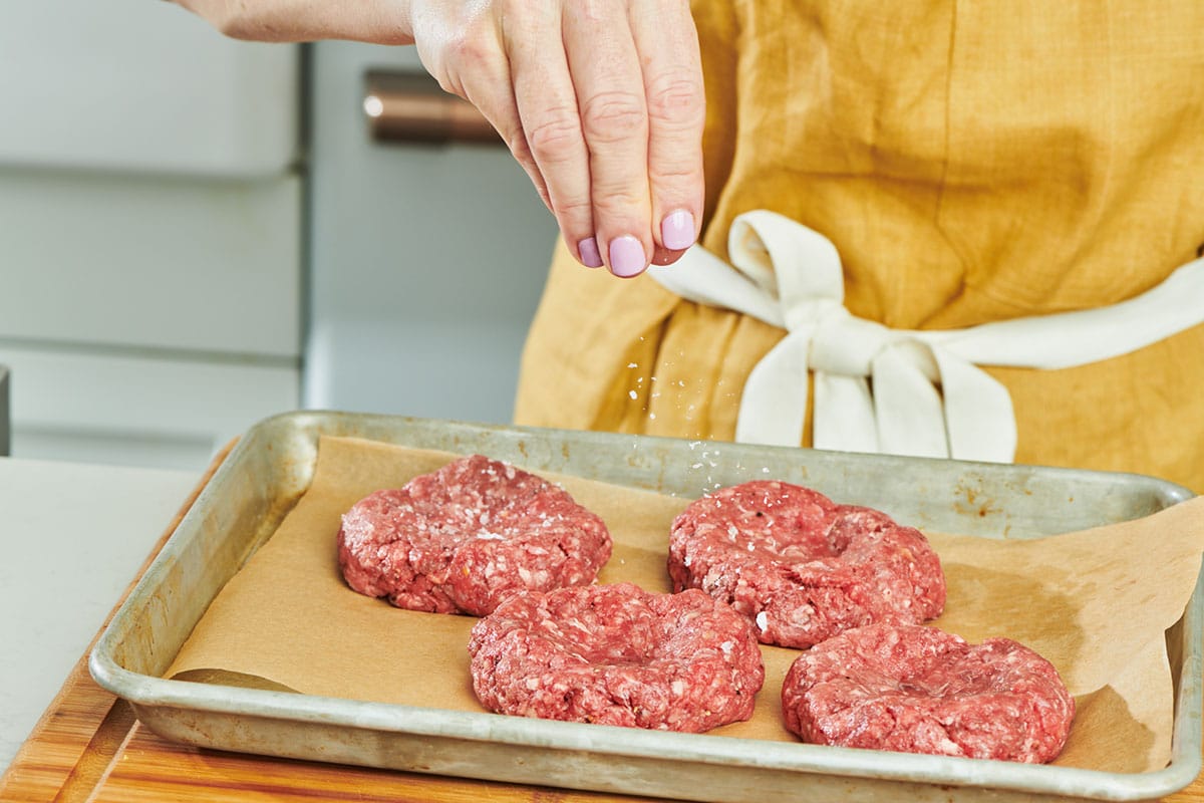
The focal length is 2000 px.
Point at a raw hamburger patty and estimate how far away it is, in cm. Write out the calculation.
Location: (618, 657)
Edge pixels: (469, 650), (763, 667)
Apparent size = √((763 − 469)² + (667 − 650)²) = 294 px
True size ≈ 9.7 cm
Depth = focal length × true size ÷ apparent size = 2000 × 9.7 ÷ 294 = 66.0 cm
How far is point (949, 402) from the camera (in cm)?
81.2
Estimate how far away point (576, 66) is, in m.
0.641
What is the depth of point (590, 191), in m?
0.655
